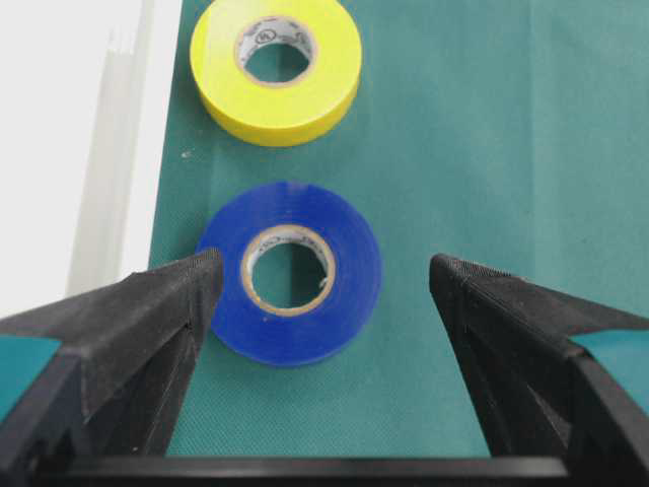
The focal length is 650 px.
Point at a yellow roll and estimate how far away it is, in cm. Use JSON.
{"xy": [289, 114], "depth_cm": 27.1}
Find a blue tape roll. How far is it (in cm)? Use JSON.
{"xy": [271, 215], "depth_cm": 26.0}
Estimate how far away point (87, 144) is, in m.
0.28
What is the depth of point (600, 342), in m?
0.09
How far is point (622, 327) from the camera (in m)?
0.09
